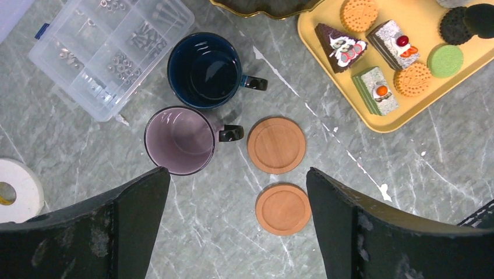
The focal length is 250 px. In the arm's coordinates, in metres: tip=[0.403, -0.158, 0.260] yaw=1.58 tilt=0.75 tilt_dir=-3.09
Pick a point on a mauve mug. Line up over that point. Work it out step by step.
Mauve mug: pixel (182, 135)
Going straight down, the gripper lands at: (250, 129)
Error right in the picture ≈ -0.105 m
Error up in the picture ≈ -0.009 m
Picture right, in the arm's axes = (cos(yaw), sin(yaw)) = (cos(1.58), sin(1.58)) = (-0.009, 1.000)
Picture up, in the arm's axes = (-sin(yaw), cos(yaw)) = (-1.000, -0.009)
Move = error right × picture right + error up × picture up = -0.105 × (-0.009, 1.000) + (-0.009) × (-1.000, -0.009) = (0.010, -0.105) m
Target = tip + move = (0.403, -0.158) + (0.010, -0.105) = (0.413, -0.263) m
Length of the move = √(0.010² + (-0.105)²) = 0.105 m
Lined up before moving (within 0.02 m)? 0.105 ≥ 0.02, so no
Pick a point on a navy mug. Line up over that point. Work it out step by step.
Navy mug: pixel (206, 78)
Going straight down, the gripper lands at: (250, 129)
Error right in the picture ≈ -0.066 m
Error up in the picture ≈ 0.078 m
Picture right, in the arm's axes = (cos(yaw), sin(yaw)) = (cos(1.58), sin(1.58)) = (-0.009, 1.000)
Picture up, in the arm's axes = (-sin(yaw), cos(yaw)) = (-1.000, -0.009)
Move = error right × picture right + error up × picture up = -0.066 × (-0.009, 1.000) + 0.078 × (-1.000, -0.009) = (-0.077, -0.067) m
Target = tip + move = (0.403, -0.158) + (-0.077, -0.067) = (0.326, -0.225) m
Length of the move = √((-0.077)² + (-0.067)²) = 0.102 m
Lined up before moving (within 0.02 m)? 0.102 ≥ 0.02, so no
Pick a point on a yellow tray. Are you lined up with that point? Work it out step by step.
Yellow tray: pixel (417, 14)
Going straight down, the gripper lands at: (250, 129)
Error right in the picture ≈ 0.233 m
Error up in the picture ≈ 0.165 m
Picture right, in the arm's axes = (cos(yaw), sin(yaw)) = (cos(1.58), sin(1.58)) = (-0.009, 1.000)
Picture up, in the arm's axes = (-sin(yaw), cos(yaw)) = (-1.000, -0.009)
Move = error right × picture right + error up × picture up = 0.233 × (-0.009, 1.000) + 0.165 × (-1.000, -0.009) = (-0.167, 0.232) m
Target = tip + move = (0.403, -0.158) + (-0.167, 0.232) = (0.236, 0.074) m
Length of the move = √((-0.167)² + 0.232²) = 0.286 m
Lined up (within 0.02 m)? 0.286 ≥ 0.02, so no
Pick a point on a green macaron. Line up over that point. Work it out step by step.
Green macaron: pixel (445, 60)
Going straight down, the gripper lands at: (250, 129)
Error right in the picture ≈ 0.276 m
Error up in the picture ≈ 0.102 m
Picture right, in the arm's axes = (cos(yaw), sin(yaw)) = (cos(1.58), sin(1.58)) = (-0.009, 1.000)
Picture up, in the arm's axes = (-sin(yaw), cos(yaw)) = (-1.000, -0.009)
Move = error right × picture right + error up × picture up = 0.276 × (-0.009, 1.000) + 0.102 × (-1.000, -0.009) = (-0.104, 0.275) m
Target = tip + move = (0.403, -0.158) + (-0.104, 0.275) = (0.299, 0.117) m
Length of the move = √((-0.104)² + 0.275²) = 0.294 m
Lined up before moving (within 0.02 m)? 0.294 ≥ 0.02, so no
